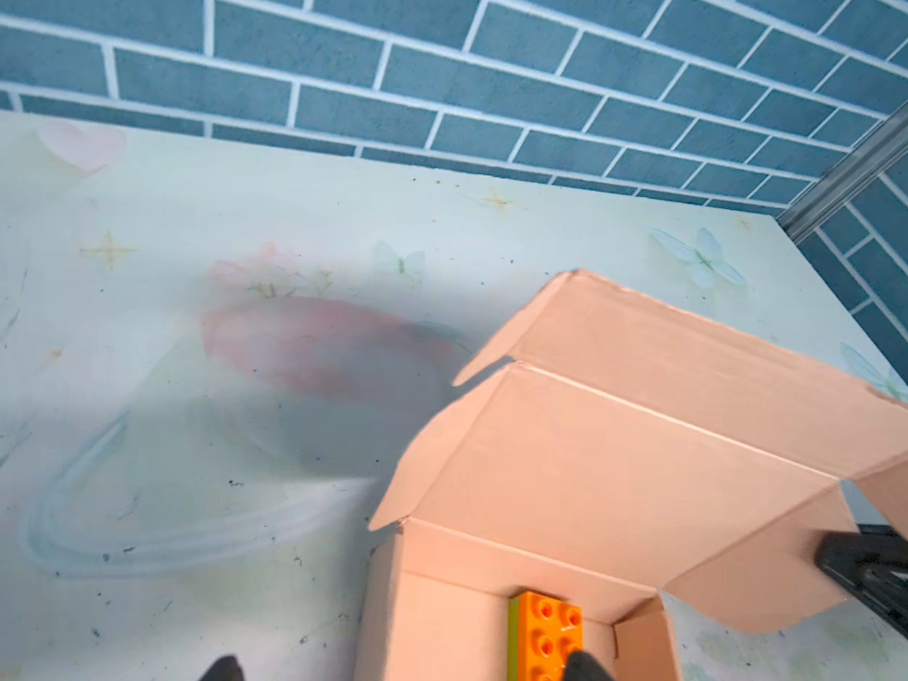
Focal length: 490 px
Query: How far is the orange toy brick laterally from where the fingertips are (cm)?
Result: right: 7.6 cm
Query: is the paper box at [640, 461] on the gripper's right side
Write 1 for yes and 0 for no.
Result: 1
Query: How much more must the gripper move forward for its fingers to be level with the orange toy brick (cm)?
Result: 11.4 cm
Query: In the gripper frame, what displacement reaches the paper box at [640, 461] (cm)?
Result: right: 9.5 cm; down: 2.1 cm; forward: 9.6 cm
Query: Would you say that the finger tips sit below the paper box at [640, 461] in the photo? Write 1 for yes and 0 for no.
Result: 1
